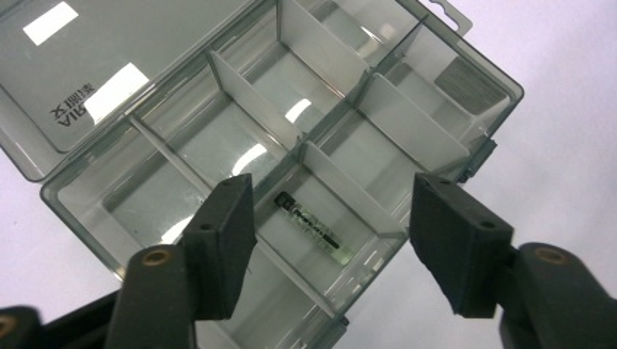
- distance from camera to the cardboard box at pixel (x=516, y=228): No cardboard box visible.
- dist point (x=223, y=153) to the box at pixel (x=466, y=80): 14 centimetres.
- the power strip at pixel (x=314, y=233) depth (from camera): Can't see any power strip.
